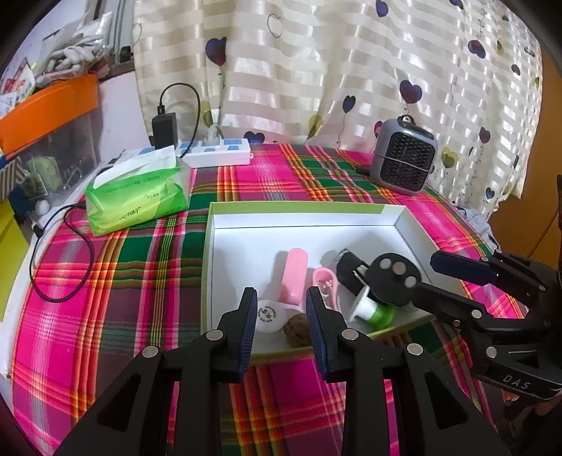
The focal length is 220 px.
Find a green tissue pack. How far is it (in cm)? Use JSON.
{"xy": [137, 193], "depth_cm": 21.2}
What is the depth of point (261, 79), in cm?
32.7
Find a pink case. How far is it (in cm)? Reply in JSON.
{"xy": [295, 276], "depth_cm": 16.8}
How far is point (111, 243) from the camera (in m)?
0.19
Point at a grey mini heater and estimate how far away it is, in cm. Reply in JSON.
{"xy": [404, 161], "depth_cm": 31.6}
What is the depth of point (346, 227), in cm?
25.5
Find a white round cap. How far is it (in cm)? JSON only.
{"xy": [267, 315], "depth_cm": 14.4}
